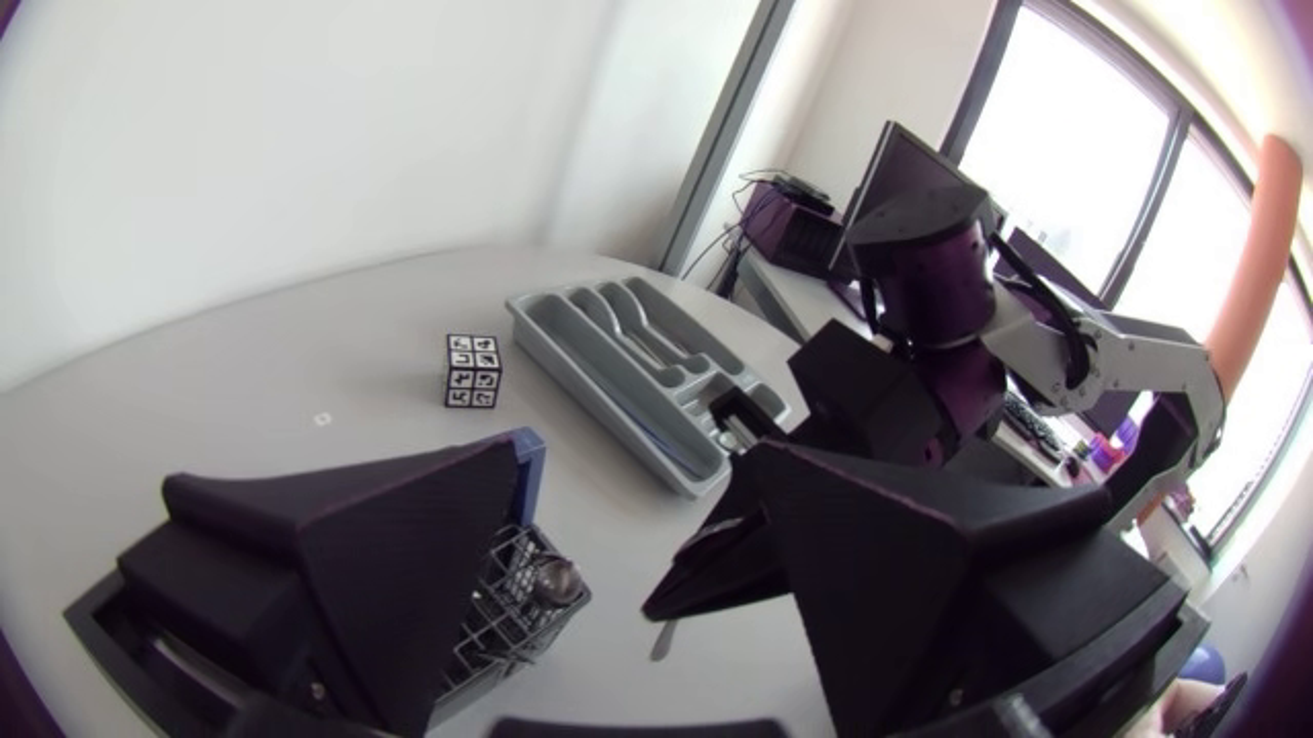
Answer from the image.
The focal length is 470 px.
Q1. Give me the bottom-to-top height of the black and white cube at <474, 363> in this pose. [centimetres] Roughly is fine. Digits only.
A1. 6

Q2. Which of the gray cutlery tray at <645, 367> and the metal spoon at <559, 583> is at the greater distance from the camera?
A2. gray cutlery tray

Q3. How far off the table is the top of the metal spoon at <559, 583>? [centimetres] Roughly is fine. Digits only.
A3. 15

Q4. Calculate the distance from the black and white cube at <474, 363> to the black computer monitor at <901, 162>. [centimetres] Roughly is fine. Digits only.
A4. 112

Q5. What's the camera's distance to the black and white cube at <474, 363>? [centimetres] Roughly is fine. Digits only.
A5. 48

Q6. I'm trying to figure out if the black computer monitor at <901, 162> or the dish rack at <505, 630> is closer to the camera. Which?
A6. dish rack

